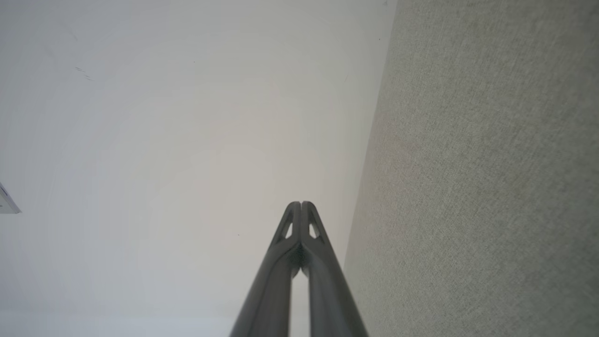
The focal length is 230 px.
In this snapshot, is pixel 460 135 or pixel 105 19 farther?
pixel 105 19

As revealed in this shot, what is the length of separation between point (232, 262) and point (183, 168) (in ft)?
1.032

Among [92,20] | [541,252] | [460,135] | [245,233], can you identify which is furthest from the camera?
[245,233]

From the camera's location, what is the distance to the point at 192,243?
25.65 inches

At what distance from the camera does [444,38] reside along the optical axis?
0.193 m

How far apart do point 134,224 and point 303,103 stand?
21.78 inches

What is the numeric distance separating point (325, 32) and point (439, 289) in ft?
1.601

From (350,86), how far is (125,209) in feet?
2.125

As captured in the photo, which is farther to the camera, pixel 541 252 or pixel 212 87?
pixel 212 87

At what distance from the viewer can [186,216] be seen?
2.052 feet

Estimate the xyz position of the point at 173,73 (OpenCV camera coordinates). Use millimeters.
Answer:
(-268, -202, 489)

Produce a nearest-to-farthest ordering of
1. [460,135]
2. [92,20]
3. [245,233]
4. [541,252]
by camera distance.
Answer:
[541,252] → [460,135] → [92,20] → [245,233]

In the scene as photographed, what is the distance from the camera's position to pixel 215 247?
2.173ft

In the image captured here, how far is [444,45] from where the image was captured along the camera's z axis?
0.194 meters

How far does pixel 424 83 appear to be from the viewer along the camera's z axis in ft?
0.728

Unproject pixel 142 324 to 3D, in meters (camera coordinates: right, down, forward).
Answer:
(-0.530, 0.533, 0.759)

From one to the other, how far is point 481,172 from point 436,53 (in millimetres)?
118

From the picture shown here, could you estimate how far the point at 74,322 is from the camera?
28.66 inches

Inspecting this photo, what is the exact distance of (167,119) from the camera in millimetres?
525

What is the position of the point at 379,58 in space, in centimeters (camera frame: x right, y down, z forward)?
(18.1, -24.6, 51.4)

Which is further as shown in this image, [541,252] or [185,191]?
[185,191]

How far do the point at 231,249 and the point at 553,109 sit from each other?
0.697 metres

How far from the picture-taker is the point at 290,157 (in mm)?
573
